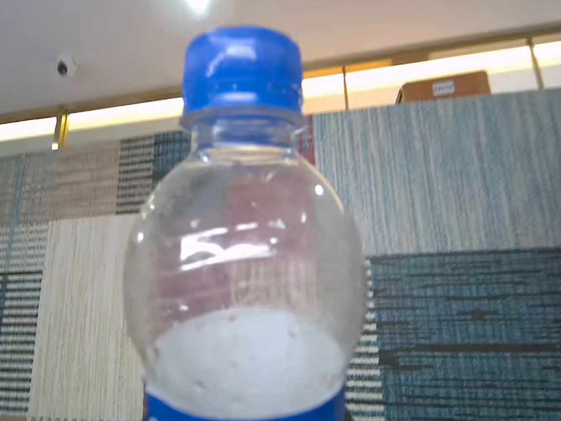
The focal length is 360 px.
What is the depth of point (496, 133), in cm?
51.4
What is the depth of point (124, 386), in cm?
54.5
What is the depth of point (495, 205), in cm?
49.3
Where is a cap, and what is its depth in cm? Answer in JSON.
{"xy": [244, 62], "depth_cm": 7.5}
